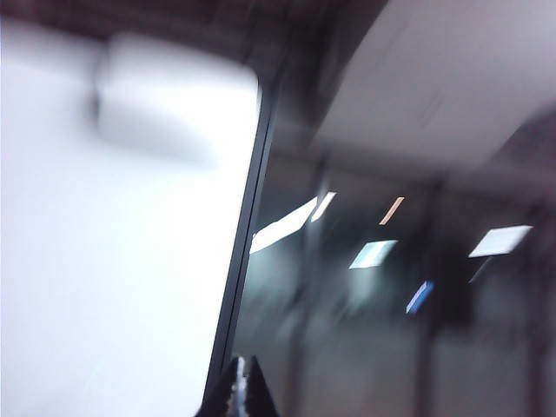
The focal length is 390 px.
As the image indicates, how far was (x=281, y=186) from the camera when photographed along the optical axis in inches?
96.93

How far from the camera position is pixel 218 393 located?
0.082 metres
